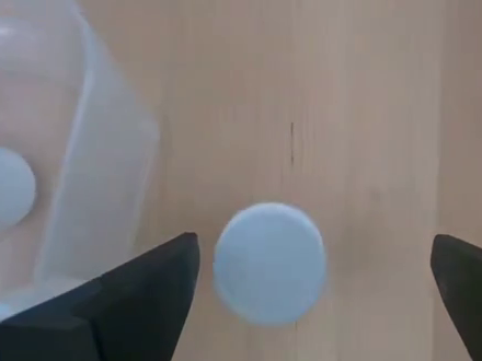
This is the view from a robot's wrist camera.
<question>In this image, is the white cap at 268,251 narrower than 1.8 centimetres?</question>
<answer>No</answer>
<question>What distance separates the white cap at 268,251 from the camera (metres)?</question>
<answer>0.110 metres</answer>
